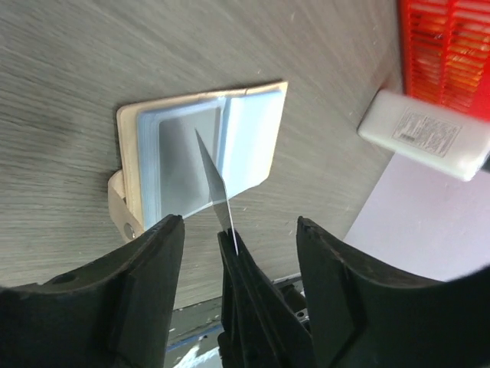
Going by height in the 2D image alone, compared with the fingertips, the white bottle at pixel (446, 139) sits higher.
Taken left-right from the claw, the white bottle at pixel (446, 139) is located 26.8 centimetres right.
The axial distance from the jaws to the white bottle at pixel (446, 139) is 21.1 centimetres.
